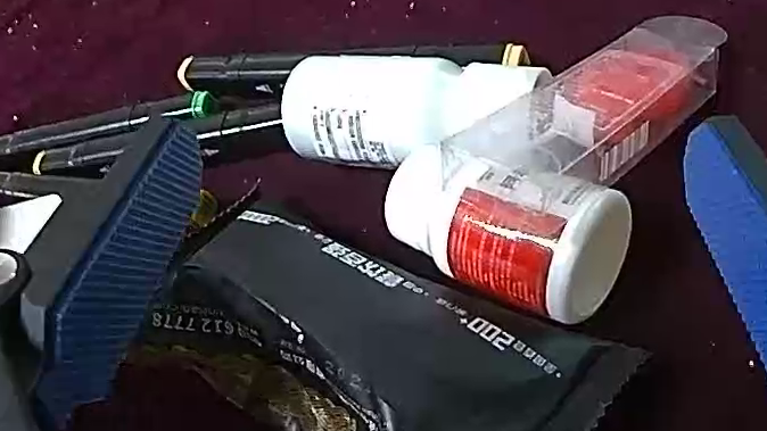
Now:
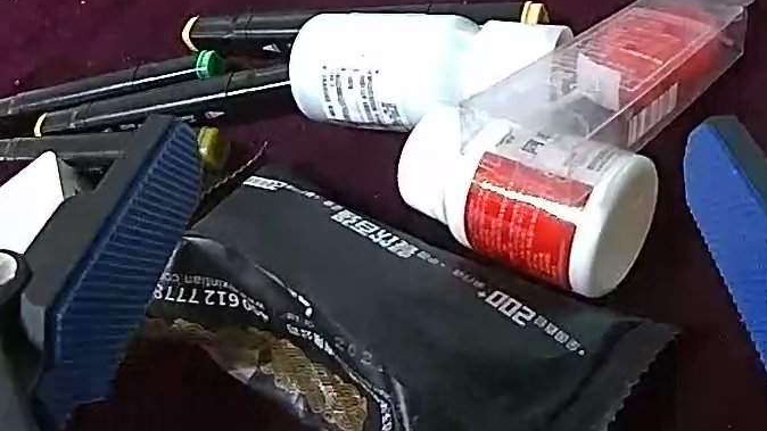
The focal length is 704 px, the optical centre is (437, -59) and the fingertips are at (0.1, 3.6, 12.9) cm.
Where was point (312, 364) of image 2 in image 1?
[304, 388]
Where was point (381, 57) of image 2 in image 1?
[369, 97]
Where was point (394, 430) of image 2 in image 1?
out of view
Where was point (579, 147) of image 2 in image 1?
[554, 182]
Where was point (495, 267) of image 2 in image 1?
[476, 296]
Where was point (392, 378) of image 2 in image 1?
[379, 399]
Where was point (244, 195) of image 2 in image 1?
[238, 228]
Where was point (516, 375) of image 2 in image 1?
[496, 397]
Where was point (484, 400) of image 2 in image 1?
[466, 420]
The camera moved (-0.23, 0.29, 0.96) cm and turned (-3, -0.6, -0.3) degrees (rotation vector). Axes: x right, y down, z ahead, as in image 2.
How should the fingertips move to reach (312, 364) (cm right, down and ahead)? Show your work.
Same point in image 1: (304, 388)
Lens distortion: too large to triangulate
Depth by eye ≈ 14.3 cm
Right of the camera ≈ -3.0 cm
Down from the camera ≈ 10.0 cm
From the fingertips = (right, down, depth) - fingertips = (-3.0, 10.0, 14.3) - (0.1, 3.6, 12.9) = (-3.1, 6.4, 1.4) cm
If I closed now, would that point be between the fingertips? no
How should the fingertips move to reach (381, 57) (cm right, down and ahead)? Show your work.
Same point in image 1: (369, 97)
Lens distortion: small
Without the rotation = (369, 97) rotated by (3, 0.6, 0.3) degrees = (376, 58)
Parallax in x = 376 - 381 = -5 px, too small to triangulate
Depth by eye ≈ 18.7 cm
Right of the camera = (x - centre x) × depth / focal length = (381 - 437) × 18.7 / 704 = -1.5 cm
Down from the camera = (y - centre y) × depth / focal length = (57 - (-59)) × 18.7 / 704 = 3.1 cm
From the fingertips = (right, down, depth) - fingertips = (-1.5, 3.1, 18.7) - (0.1, 3.6, 12.9) = (-1.6, -0.5, 5.8) cm
If I closed now, would that point be between the fingertips? no
